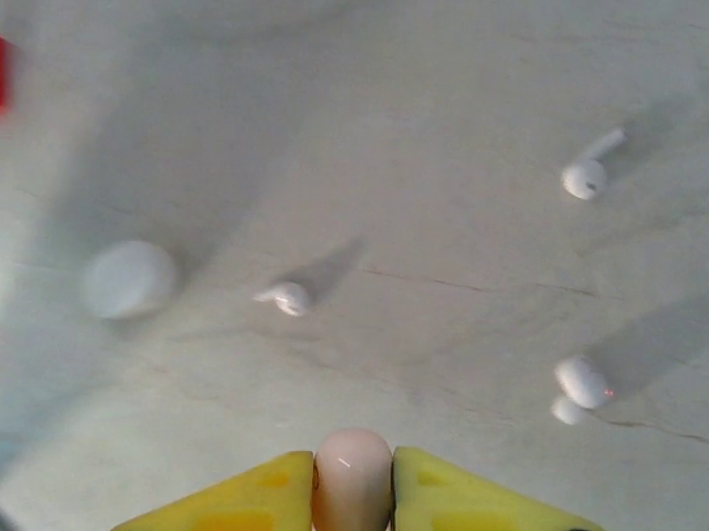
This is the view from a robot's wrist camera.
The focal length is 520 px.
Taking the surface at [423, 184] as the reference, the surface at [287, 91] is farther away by 0.044 metres.
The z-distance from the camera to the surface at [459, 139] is 0.251 metres.
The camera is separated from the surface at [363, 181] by 0.269 metres.
